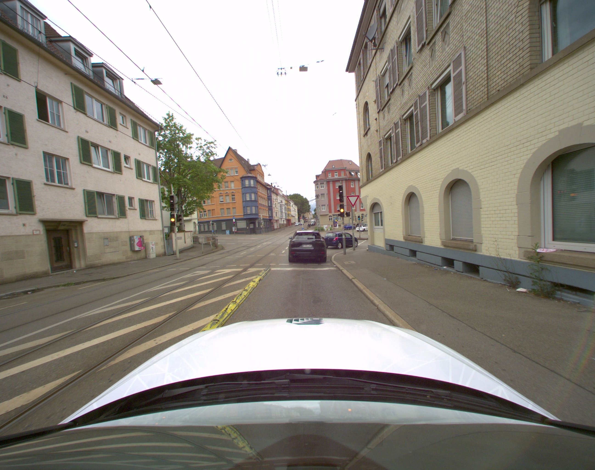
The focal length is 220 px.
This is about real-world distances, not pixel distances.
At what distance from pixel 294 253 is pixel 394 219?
5.02 meters

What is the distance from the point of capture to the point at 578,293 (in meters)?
3.61

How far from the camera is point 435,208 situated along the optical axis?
7293 mm

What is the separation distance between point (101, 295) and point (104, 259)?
935cm

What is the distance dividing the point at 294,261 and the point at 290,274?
331 centimetres

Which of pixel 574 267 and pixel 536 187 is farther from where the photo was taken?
pixel 536 187

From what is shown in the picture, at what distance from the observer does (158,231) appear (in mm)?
18594

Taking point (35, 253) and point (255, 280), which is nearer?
point (255, 280)

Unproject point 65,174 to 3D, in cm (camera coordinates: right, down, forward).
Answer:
(-1264, -313, 1191)

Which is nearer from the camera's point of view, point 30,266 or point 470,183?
point 470,183

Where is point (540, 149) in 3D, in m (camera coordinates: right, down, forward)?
(4.28, -1.49, 3.99)

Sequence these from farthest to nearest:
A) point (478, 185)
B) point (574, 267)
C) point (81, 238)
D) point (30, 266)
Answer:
point (81, 238)
point (30, 266)
point (478, 185)
point (574, 267)

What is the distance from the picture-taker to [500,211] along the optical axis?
4.91 metres

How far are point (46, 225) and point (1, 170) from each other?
8.62ft

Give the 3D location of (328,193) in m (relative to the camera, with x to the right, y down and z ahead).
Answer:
(8.27, -11.98, 67.65)

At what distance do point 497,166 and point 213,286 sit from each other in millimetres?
7794

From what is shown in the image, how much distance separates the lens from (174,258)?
51.3ft

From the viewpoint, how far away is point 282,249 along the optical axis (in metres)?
19.1

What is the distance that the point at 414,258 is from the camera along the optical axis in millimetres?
8789

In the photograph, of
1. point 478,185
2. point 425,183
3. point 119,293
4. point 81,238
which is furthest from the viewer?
point 81,238

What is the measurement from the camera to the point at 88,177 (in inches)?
503

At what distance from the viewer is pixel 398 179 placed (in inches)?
388

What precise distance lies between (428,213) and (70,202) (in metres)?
17.1
